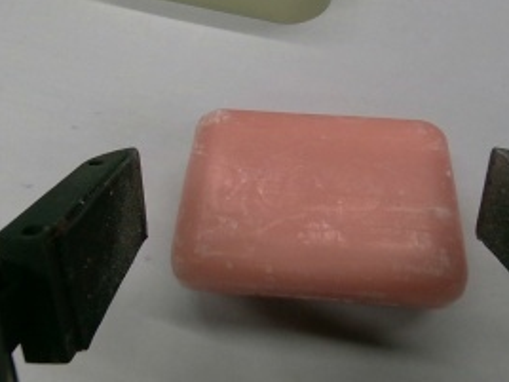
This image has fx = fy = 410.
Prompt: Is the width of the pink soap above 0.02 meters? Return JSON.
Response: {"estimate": true}

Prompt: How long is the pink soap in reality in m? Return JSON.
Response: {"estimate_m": 0.073}

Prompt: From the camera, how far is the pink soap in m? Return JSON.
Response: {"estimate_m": 0.106}

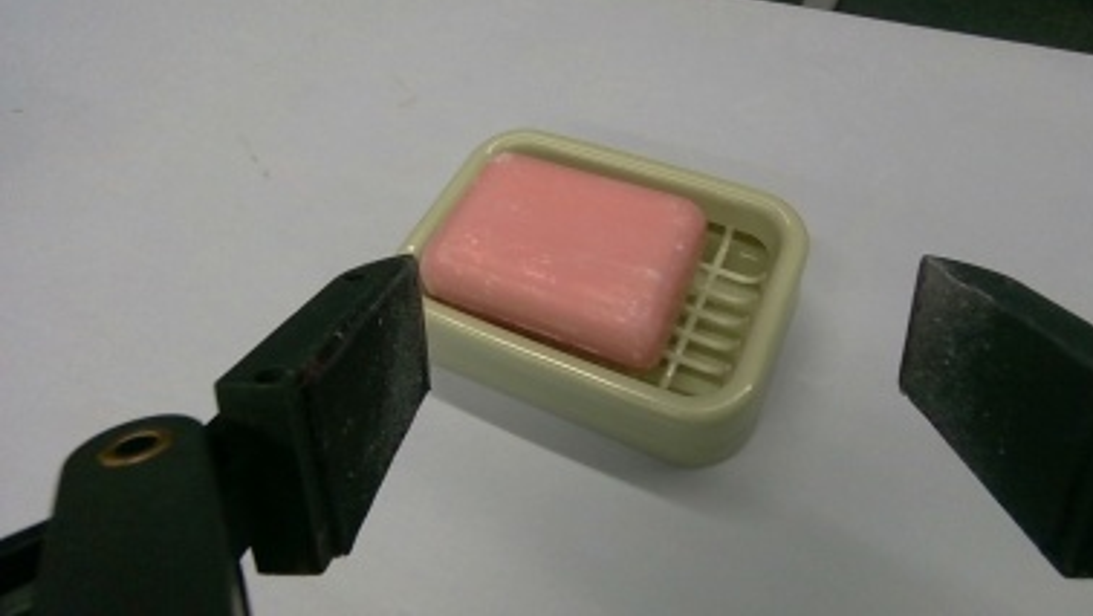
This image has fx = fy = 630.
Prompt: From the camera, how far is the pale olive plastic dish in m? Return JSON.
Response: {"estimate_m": 0.167}

